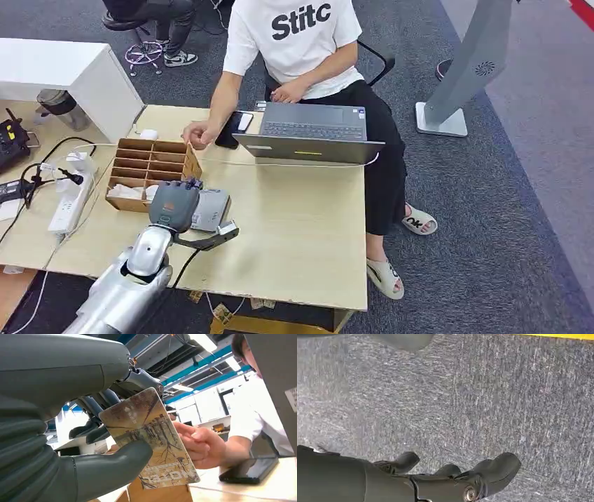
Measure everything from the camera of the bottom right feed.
Input: Can you tell me whether the surface at <482, 418> or the carpet at pixel <586, 461> is closer to the camera?
Output: the carpet at pixel <586, 461>
Input: How far into the scene is the surface at <569, 478>, counting from the camera? Give it in cm.
Output: 55.9 cm
Input: The surface at <517, 403> is less than 28 cm from camera, true? Reply YES or NO.
Output: NO
